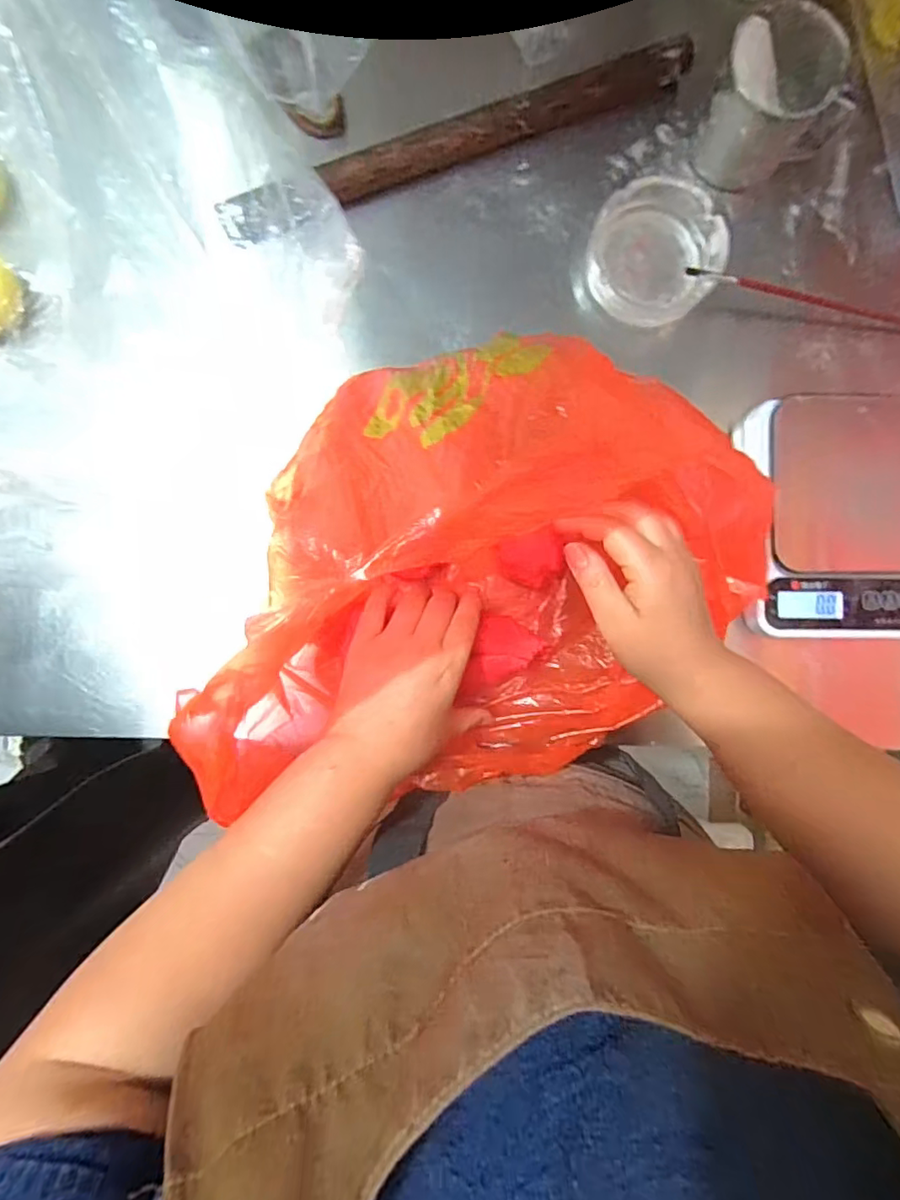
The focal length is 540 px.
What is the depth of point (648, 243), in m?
0.419
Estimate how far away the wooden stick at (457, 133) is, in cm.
43.3
